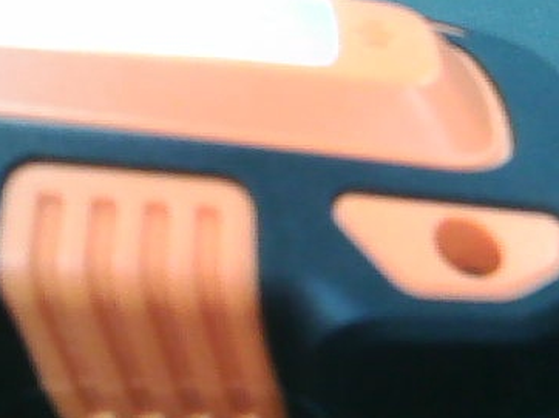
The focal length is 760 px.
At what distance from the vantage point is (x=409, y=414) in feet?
0.206

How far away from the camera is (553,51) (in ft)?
1.355

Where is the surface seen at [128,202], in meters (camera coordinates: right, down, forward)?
(-0.012, -0.001, 0.062)

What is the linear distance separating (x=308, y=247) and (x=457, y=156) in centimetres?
1.7

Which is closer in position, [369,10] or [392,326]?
[392,326]

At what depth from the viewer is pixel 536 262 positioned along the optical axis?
0.201ft

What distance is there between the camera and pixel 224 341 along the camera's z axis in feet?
0.204

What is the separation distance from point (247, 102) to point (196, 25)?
0.015m

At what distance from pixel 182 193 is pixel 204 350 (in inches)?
0.50

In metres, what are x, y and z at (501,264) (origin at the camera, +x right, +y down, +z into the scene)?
(0.018, 0.004, 0.062)

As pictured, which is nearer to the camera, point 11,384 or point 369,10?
point 11,384

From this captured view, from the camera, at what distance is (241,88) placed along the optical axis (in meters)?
0.070

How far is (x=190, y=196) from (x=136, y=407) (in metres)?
0.019

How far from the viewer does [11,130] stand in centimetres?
6.3

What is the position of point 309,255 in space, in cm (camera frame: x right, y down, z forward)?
(0.2, 0.4, 6.1)

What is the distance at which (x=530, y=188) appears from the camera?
0.066 m

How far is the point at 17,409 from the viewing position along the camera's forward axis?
0.066m

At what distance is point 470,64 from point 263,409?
1.62 inches

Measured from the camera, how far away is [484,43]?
86 millimetres

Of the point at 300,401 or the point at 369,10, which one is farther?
the point at 369,10
